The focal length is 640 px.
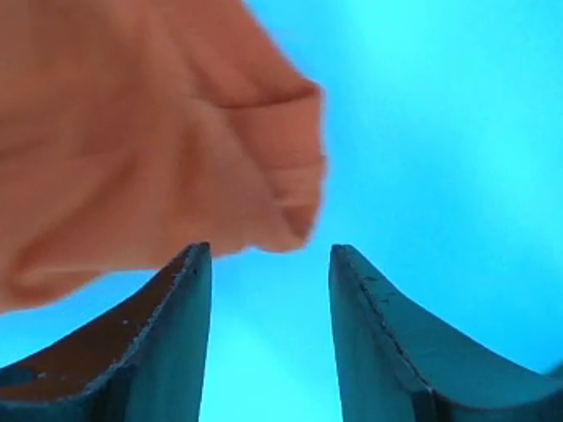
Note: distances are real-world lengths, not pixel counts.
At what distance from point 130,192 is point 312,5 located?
0.277 feet

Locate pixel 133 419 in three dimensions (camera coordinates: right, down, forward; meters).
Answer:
(-0.016, 0.023, 0.068)

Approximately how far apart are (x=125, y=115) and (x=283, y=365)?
4.38 inches

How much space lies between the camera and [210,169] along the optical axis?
20.4 centimetres

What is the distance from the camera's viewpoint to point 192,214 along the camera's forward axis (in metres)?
0.207

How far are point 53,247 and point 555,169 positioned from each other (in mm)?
185

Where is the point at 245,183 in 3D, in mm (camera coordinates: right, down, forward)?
(-12, -10, 208)

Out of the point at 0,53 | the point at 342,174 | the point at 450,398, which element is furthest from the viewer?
the point at 342,174

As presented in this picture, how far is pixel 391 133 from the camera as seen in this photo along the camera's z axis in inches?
8.61

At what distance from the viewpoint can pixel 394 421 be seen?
69 mm

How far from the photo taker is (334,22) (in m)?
0.201

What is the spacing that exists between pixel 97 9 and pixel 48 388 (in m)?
0.148

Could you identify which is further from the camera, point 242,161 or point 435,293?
point 435,293

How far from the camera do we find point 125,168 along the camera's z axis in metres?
0.199

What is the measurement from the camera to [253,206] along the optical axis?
0.693ft

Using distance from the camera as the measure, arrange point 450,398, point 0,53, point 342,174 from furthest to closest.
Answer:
point 342,174 → point 0,53 → point 450,398

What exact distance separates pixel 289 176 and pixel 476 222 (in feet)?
0.256

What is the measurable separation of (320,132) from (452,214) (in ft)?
0.205

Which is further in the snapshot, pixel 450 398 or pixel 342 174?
pixel 342 174

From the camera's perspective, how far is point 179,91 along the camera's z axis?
0.647 ft

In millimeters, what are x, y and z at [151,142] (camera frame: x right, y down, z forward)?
(-41, -22, 199)

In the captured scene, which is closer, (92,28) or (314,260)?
(92,28)

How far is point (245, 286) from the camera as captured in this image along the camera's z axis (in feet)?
0.741
